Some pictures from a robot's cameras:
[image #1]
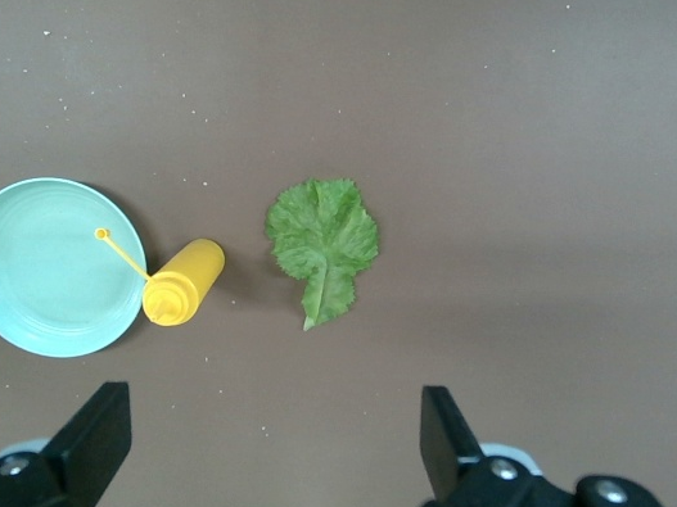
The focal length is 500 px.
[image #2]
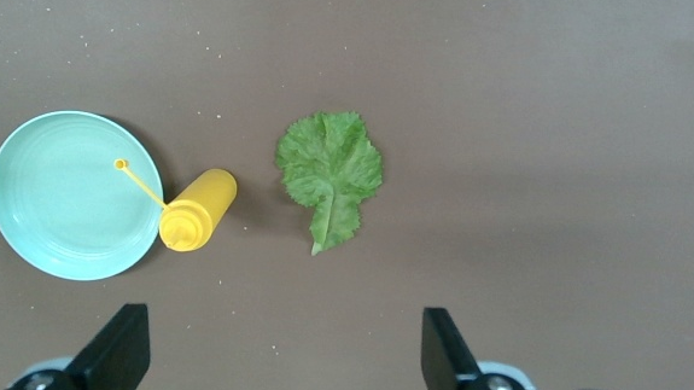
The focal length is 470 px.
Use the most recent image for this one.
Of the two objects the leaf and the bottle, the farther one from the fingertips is the leaf.
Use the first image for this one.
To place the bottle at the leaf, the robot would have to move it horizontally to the right in the image.
